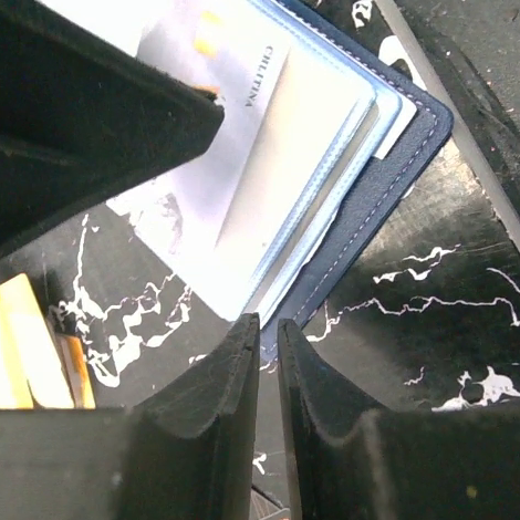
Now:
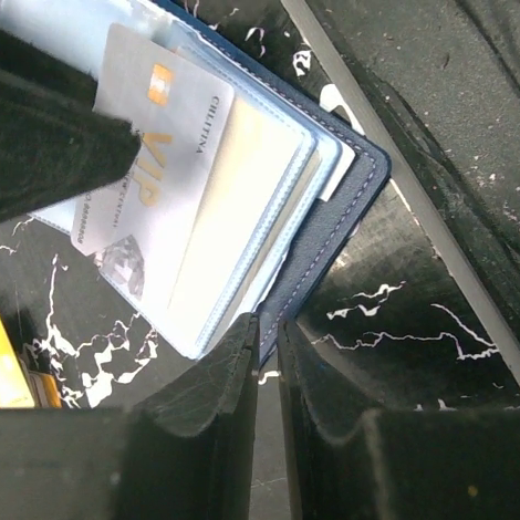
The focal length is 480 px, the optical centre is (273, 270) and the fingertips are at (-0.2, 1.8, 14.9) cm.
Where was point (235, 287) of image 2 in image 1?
[279, 247]
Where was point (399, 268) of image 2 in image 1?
[454, 230]
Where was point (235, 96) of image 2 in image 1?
[290, 46]
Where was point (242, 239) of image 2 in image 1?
[291, 198]
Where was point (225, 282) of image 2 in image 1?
[269, 242]
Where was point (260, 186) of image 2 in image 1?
[313, 142]
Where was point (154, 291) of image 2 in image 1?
[191, 252]
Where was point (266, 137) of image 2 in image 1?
[323, 89]
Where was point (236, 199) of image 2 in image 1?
[286, 156]
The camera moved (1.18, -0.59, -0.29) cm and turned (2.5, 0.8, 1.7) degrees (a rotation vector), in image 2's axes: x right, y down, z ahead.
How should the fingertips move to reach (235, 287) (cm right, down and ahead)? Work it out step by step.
Match in image 1: (279, 247)
Lens distortion: small
With the camera's turn undone = (279, 247) rotated by (-2.5, -0.8, -1.7) degrees = (272, 268)
Parallax in x = 272 − 235 = 37 px
Pixels from centre = 272 − 273 = -1 px
Depth = (focal length × move right − pixels from centre × move ahead) ÷ parallax = (480 × 1.18 − (-1) × (-0.29)) ÷ 37 = (566.4 − 0.29) ÷ 37 = 566.11 ÷ 37 = 15.3 cm
Right of the camera = (x − centre x) × depth ÷ focal length = (235 − 273) × 15.3 ÷ 480 = -1.2 cm
Down from the camera = (y − centre y) × depth ÷ focal length = (287 − 270) × 15.3 ÷ 480 = 0.5 cm
Offset = (right, down, depth) − fingertips = (-1.2, 0.5, 15.3) − (-0.2, 1.8, 14.9) = (-1.0, -1.3, 0.4) cm
Between the fingers? maybe
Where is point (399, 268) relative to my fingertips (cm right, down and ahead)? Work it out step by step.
Match in image 1: (454, 230)
Lens distortion: small
With the camera's turn undone = (454, 230) rotated by (-2.5, -0.8, -1.7) degrees = (445, 246)
Parallax in x = 445 − 399 = 46 px
Pixels from centre = 445 − 273 = 172 px
Depth = (focal length × move right − pixels from centre × move ahead) ÷ parallax = (480 × 1.18 − 172 × (-0.29)) ÷ 46 = (566.4 − (-49.88)) ÷ 46 = 616.28 ÷ 46 = 13.4 cm
Right of the camera = (x − centre x) × depth ÷ focal length = (399 − 273) × 13.4 ÷ 480 = 3.5 cm
Down from the camera = (y − centre y) × depth ÷ focal length = (268 − 270) × 13.4 ÷ 480 = -0.1 cm
Offset = (right, down, depth) − fingertips = (3.5, -0.1, 13.4) − (-0.2, 1.8, 14.9) = (3.7, -1.9, -1.5) cm
Between the fingers? no
